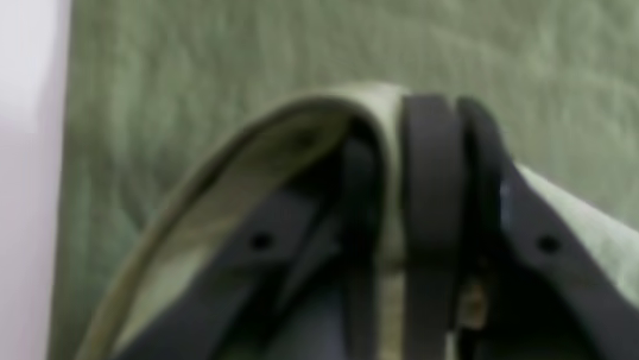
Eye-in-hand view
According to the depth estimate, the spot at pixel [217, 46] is 8.6in from the camera.
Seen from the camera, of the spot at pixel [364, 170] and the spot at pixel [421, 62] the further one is the spot at pixel [421, 62].
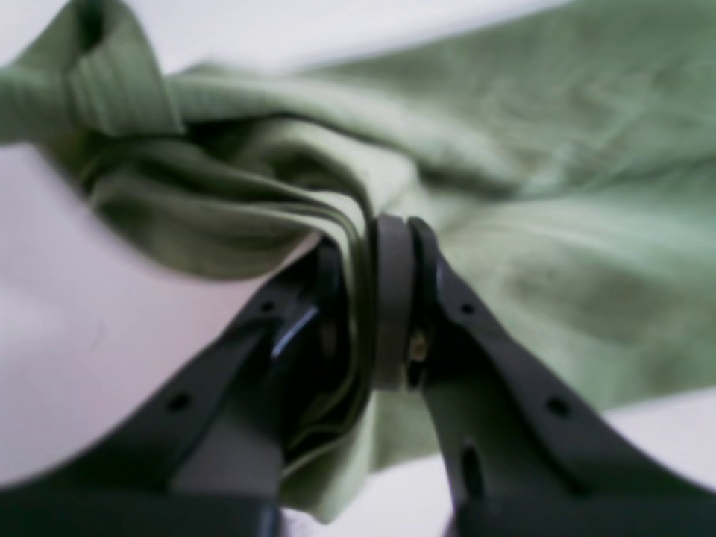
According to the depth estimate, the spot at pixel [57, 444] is 7.4in from the camera.
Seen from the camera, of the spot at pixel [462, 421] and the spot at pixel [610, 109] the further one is the spot at pixel [610, 109].
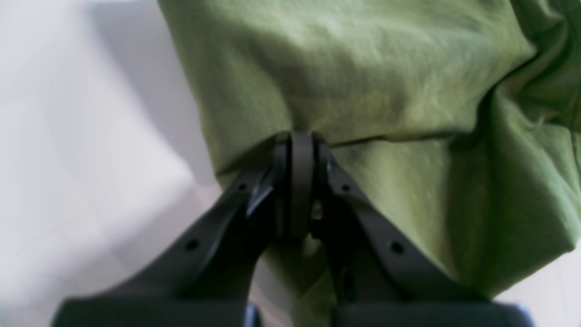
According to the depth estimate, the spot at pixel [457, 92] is 5.4in from the camera.
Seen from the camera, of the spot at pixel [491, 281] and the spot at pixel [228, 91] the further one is the spot at pixel [491, 281].
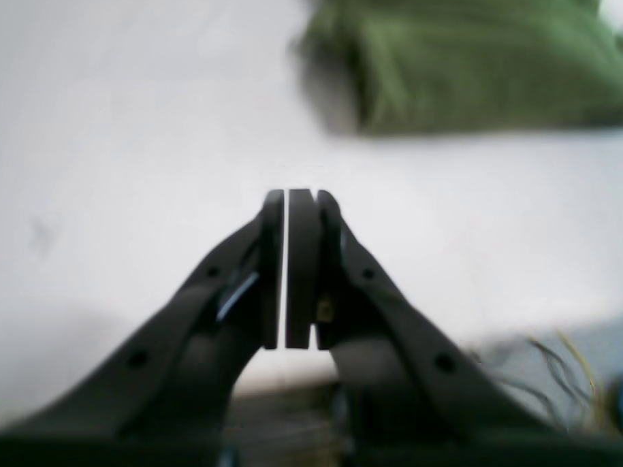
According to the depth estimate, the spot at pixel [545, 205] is 9.5in from the camera.
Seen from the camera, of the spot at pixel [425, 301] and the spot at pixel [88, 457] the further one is the spot at pixel [425, 301].
